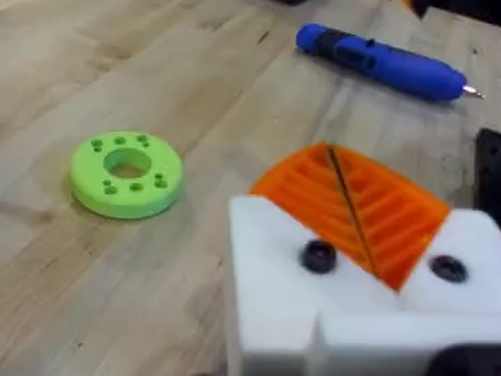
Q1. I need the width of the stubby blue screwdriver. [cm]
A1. 4.5

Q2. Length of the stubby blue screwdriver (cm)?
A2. 23.3

